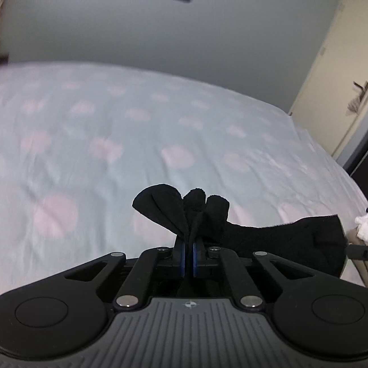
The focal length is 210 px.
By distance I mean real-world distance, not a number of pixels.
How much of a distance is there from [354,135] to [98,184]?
6.785 feet

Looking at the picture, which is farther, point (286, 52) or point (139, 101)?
point (286, 52)

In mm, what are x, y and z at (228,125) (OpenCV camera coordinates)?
(146, -197, 677)

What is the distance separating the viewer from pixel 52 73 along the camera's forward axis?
0.643 meters

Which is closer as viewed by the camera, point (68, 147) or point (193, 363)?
point (193, 363)

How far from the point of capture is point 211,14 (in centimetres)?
136.0

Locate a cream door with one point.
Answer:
(358, 71)

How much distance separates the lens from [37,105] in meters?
0.447

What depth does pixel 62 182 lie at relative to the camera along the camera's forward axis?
308mm

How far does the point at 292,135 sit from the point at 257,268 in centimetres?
93.4

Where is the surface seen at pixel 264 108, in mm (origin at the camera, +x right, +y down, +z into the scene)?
(439, -419, 1053)

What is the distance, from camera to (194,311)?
5.5cm

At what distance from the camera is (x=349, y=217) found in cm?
51.6

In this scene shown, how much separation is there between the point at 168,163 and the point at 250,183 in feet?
0.628

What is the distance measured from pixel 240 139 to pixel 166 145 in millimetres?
263

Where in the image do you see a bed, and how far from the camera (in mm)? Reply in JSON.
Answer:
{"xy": [75, 147], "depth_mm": 375}

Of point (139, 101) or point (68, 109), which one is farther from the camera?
point (139, 101)

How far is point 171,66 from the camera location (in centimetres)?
163.2

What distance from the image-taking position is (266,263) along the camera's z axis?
0.082 m
